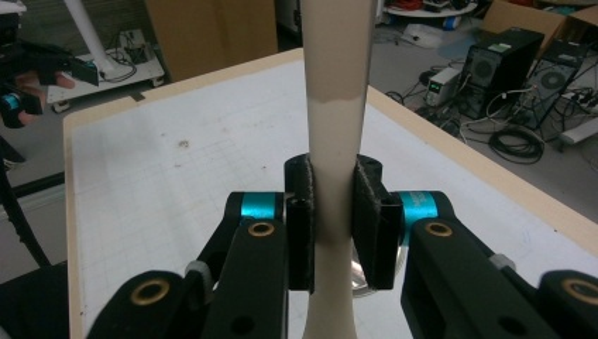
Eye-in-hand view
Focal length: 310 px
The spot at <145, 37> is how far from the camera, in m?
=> 2.318
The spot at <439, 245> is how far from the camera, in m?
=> 0.062
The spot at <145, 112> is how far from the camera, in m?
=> 0.599
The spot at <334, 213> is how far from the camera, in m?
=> 0.097
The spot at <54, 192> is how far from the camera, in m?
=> 1.352
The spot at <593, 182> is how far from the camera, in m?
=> 1.299
